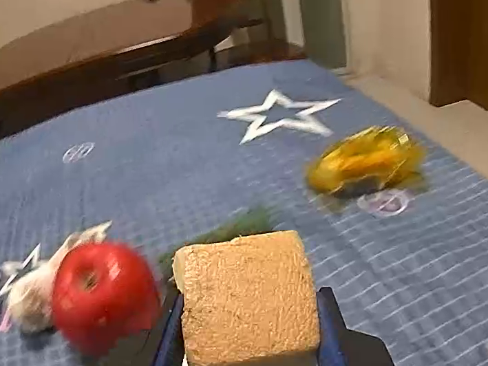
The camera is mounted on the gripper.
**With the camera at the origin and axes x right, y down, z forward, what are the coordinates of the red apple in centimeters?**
(-8.6, 6.2, 24.1)

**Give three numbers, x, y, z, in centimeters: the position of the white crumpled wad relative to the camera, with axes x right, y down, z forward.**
(-16.0, 7.8, 27.4)

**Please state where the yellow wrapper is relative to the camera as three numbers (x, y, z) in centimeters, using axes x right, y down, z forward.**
(10.2, -2.8, 37.0)

